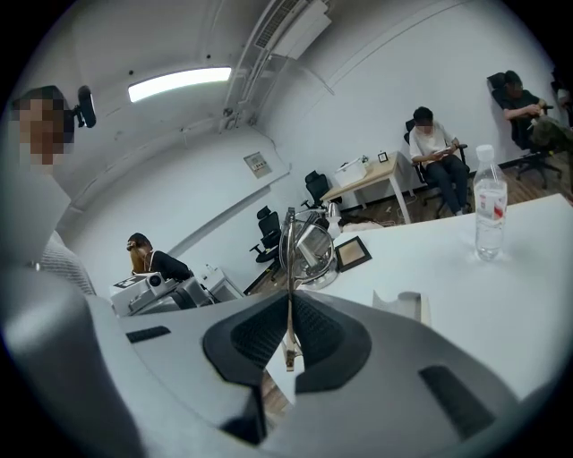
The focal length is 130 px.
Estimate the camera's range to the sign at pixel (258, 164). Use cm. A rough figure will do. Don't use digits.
two hundred seventy-three centimetres
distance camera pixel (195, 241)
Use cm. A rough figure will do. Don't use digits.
one hundred ninety-eight centimetres
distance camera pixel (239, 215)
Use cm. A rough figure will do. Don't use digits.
two hundred forty-four centimetres
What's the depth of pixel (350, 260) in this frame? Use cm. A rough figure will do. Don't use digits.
forty-four centimetres
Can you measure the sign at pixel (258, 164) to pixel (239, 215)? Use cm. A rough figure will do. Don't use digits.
one hundred twenty centimetres
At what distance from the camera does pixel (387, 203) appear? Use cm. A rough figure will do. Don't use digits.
two hundred eight centimetres
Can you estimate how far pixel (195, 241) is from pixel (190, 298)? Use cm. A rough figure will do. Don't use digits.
two hundred forty-three centimetres
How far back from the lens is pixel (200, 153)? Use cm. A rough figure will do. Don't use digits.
two hundred thirteen centimetres
